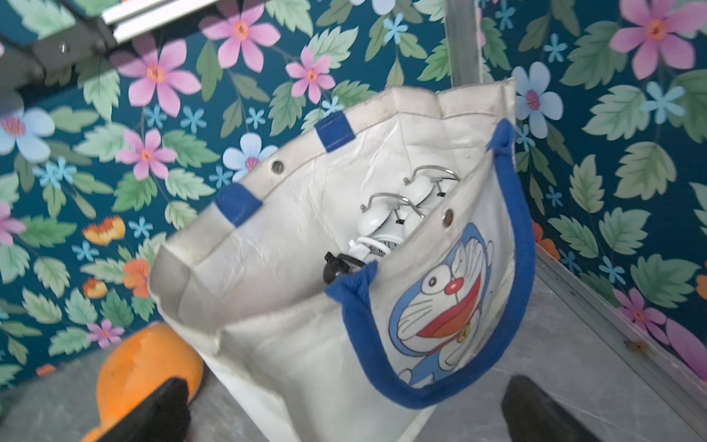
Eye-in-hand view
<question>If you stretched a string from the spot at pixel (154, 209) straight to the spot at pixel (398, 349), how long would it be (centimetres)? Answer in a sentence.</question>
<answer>As the crow flies, the spot at pixel (154, 209) to the spot at pixel (398, 349) is 41.7 centimetres.</answer>
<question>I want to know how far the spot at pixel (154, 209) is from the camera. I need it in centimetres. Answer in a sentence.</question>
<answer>From the lens, the spot at pixel (154, 209) is about 47.0 centimetres away.</answer>
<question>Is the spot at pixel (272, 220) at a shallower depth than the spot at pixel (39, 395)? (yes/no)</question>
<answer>Yes.</answer>
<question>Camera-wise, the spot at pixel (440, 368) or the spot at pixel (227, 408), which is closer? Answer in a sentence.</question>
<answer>Measured from the camera, the closer of the spot at pixel (440, 368) and the spot at pixel (227, 408) is the spot at pixel (440, 368).</answer>
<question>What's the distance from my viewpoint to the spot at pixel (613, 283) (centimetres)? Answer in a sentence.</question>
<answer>The spot at pixel (613, 283) appears at a camera distance of 37.8 centimetres.</answer>
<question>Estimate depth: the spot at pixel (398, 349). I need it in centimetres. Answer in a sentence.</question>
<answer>The spot at pixel (398, 349) sits 24.5 centimetres from the camera.</answer>
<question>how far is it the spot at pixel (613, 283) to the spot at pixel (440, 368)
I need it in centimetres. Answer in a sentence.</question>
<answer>Going straight from the spot at pixel (613, 283) to the spot at pixel (440, 368) covers 23.5 centimetres.</answer>
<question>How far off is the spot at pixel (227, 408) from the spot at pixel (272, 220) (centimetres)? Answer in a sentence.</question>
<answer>The vector from the spot at pixel (272, 220) to the spot at pixel (227, 408) has a length of 23.6 centimetres.</answer>
